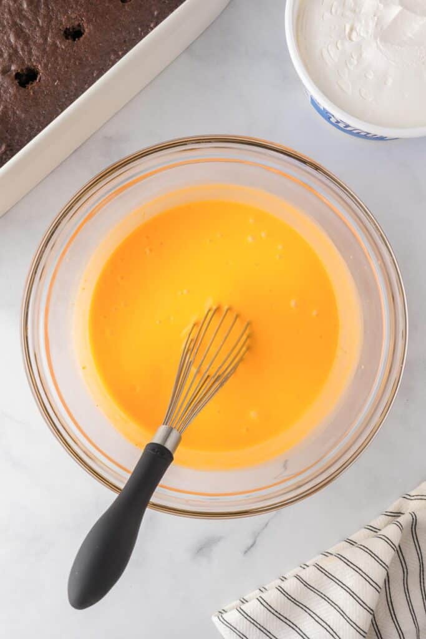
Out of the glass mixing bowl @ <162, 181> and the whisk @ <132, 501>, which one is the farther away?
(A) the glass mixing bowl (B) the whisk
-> (A)
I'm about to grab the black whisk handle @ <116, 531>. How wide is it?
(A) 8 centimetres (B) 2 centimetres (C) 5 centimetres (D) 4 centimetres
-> (B)
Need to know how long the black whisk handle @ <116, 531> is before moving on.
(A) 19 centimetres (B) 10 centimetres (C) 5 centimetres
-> (B)
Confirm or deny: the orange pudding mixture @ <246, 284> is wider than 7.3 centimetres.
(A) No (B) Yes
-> (B)
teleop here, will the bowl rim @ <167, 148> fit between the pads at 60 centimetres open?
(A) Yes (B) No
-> (A)
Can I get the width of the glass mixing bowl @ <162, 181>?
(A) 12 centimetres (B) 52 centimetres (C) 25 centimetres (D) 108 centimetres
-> (C)
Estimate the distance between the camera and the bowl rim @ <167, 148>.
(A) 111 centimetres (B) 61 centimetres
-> (B)
